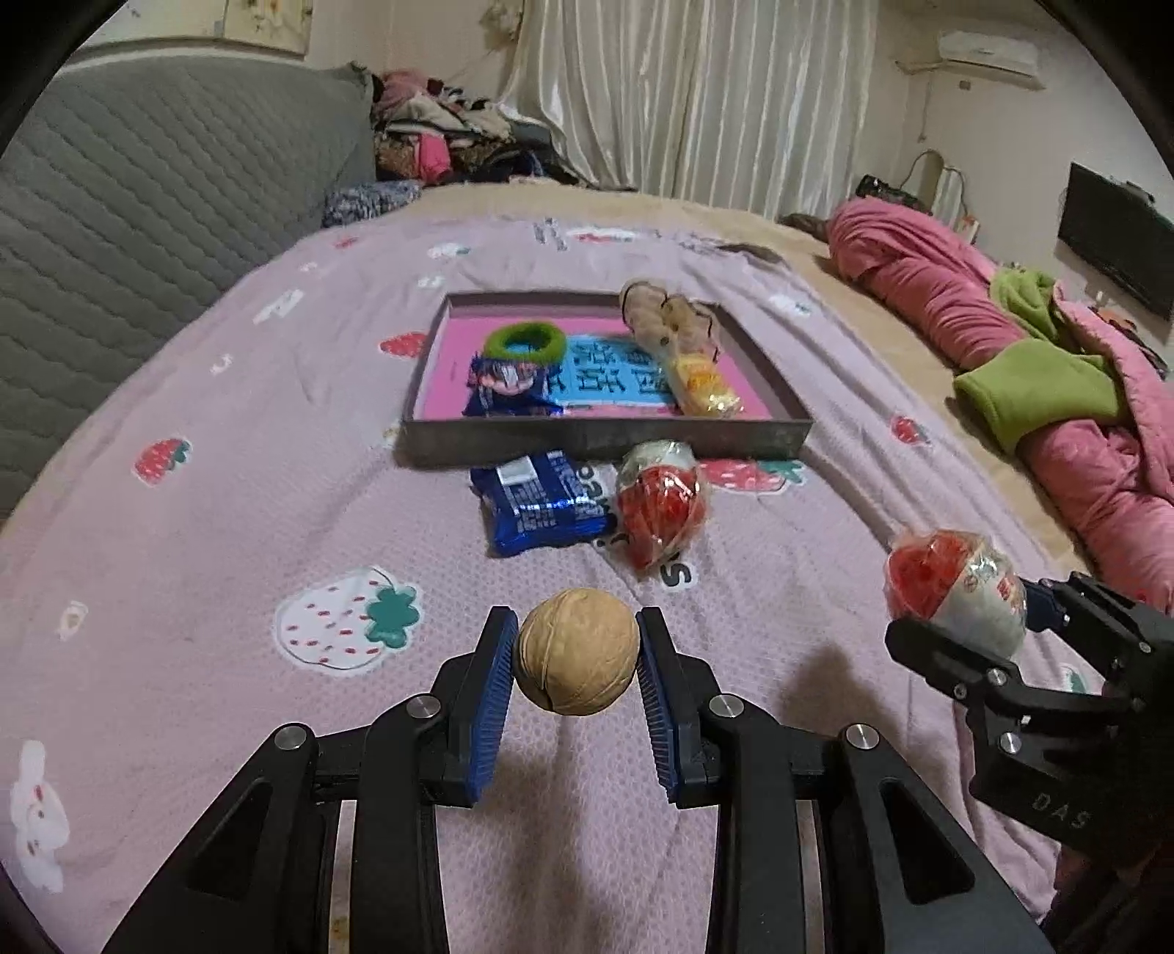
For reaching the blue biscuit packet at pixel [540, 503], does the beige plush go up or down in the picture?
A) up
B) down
B
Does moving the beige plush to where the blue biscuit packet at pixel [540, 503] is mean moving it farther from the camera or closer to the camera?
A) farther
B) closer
B
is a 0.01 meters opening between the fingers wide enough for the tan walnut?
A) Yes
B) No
B
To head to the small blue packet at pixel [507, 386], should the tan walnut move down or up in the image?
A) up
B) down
A
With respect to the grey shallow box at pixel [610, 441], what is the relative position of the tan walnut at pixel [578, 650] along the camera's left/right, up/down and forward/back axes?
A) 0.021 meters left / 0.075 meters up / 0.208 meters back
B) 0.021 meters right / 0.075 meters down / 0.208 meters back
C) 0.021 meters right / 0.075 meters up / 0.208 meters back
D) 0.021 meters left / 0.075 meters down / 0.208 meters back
D
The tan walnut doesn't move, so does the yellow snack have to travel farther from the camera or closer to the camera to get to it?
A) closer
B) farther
A
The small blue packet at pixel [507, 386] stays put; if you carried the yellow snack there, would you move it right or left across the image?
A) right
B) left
B
